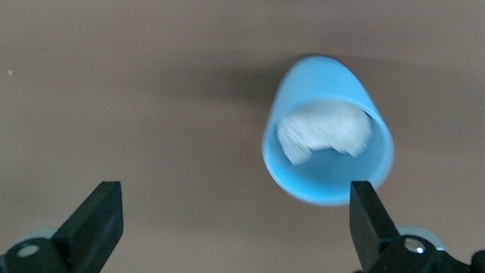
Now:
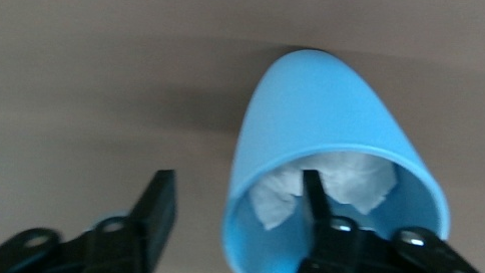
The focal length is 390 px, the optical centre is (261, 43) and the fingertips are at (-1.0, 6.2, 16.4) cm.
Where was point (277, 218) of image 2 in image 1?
[299, 159]
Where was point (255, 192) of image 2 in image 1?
[282, 138]
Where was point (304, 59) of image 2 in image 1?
[313, 60]
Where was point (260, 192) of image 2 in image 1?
[285, 140]
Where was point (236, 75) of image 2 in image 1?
[272, 73]
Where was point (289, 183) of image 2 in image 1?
[305, 139]
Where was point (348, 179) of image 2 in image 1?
[343, 135]
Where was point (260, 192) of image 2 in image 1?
[285, 139]
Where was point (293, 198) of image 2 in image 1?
[309, 150]
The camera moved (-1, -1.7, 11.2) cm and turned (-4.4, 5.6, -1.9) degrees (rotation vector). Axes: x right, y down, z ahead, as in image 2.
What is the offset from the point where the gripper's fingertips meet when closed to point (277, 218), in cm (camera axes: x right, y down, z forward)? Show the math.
Same point in image 1: (299, 159)
Lens distortion: small
Corrected for the turn = (299, 159) rotated by (4.4, -5.6, 1.9) degrees = (257, 127)
Shift in y = 127 - 218 = -91 px
Pixels from centre = 127 - 43 = 84 px
Depth = (focal length * move down - pixels from centre * move ahead) / shift = (390 * (-1.7) - 84 * 11.2) / (-91) = (-663 - 940.8) / (-91) = -1603.8 / (-91) = 17.6 cm
Right of the camera = (x - centre x) * depth / focal length = (277 - 261) * 17.6 / 390 = 0.7 cm
Down from the camera = (y - centre y) * depth / focal length = (218 - 43) * 17.6 / 390 = 7.9 cm
From the fingertips = (right, down, depth) - fingertips = (0.7, 7.9, 17.6) - (-1.0, 6.2, 16.4) = (1.7, 1.7, 1.2) cm
Is that point where the fingertips would close? no
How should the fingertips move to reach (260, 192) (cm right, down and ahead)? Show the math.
Same point in image 1: (285, 140)
Lens distortion: small
Corrected for the turn = (285, 140) rotated by (4.4, -5.6, 1.9) degrees = (244, 109)
Shift in y = 109 - 192 = -83 px
Pixels from centre = 109 - 43 = 66 px
Depth = (focal length * move down - pixels from centre * move ahead) / shift = (390 * (-1.7) - 66 * 11.2) / (-83) = (-663 - 739.2) / (-83) = -1402.2 / (-83) = 16.9 cm
Right of the camera = (x - centre x) * depth / focal length = (260 - 261) * 16.9 / 390 = 0.0 cm
Down from the camera = (y - centre y) * depth / focal length = (192 - 43) * 16.9 / 390 = 6.5 cm
From the fingertips = (right, down, depth) - fingertips = (0.0, 6.5, 16.9) - (-1.0, 6.2, 16.4) = (1.0, 0.3, 0.5) cm
Is that point where the fingertips would close? yes
